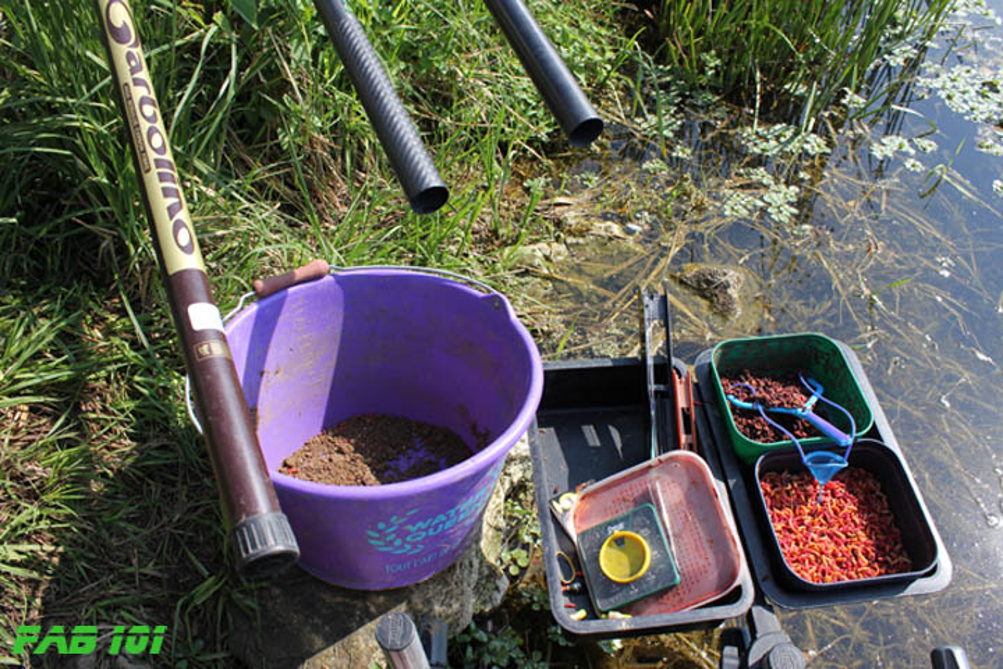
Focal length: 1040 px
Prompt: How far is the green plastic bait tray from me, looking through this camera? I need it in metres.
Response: approximately 1.209 meters

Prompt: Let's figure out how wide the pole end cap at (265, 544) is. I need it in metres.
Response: approximately 0.042 meters

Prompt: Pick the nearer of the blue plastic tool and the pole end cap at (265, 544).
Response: the pole end cap

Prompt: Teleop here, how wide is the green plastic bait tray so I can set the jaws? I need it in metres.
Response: approximately 0.179 meters

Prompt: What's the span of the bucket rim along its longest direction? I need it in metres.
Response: approximately 0.292 meters

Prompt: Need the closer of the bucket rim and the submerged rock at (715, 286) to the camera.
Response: the bucket rim

